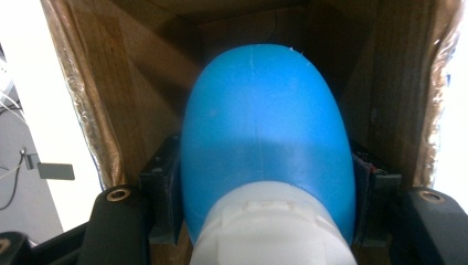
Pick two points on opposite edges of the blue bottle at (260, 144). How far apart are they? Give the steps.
Actual size: about 5.4 cm
Opposite edges: (181, 144), (348, 144)
Size in the image = 348 - 181 = 167 px
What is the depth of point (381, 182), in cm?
7.0
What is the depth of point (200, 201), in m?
0.075
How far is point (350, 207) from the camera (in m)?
0.075
